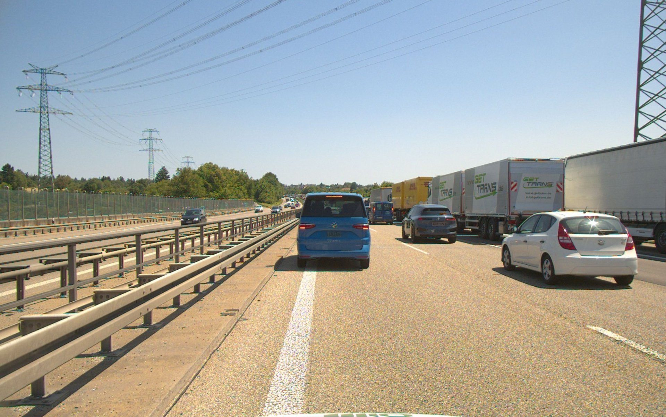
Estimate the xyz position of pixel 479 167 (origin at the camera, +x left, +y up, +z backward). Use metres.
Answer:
(-7.41, 1.89, -29.32)

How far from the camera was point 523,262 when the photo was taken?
13362 millimetres

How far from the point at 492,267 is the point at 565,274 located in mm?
3820

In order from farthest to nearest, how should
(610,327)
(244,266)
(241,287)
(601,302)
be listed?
1. (244,266)
2. (241,287)
3. (601,302)
4. (610,327)

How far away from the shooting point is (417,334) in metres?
6.88

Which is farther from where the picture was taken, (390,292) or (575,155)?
(575,155)

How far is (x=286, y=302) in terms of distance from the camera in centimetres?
916

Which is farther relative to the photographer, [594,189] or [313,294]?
[594,189]

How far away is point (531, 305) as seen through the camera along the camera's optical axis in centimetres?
902

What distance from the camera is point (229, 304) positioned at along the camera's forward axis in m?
8.46

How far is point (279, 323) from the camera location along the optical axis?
7428 millimetres

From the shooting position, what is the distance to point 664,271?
45.9 feet

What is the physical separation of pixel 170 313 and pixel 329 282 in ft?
14.8

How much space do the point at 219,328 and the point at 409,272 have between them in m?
7.33

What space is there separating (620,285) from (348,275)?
5712mm

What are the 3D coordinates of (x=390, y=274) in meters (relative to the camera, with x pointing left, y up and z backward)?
(-1.22, -1.55, -13.14)

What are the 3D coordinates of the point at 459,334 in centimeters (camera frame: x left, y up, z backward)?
(-149, -151, -689)

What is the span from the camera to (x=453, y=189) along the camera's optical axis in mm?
35199

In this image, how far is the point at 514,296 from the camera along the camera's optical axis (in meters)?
10.1

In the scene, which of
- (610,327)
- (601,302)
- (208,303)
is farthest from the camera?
(601,302)

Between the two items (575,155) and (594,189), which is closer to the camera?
(594,189)

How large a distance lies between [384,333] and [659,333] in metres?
3.49

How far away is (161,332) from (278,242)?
16837 millimetres
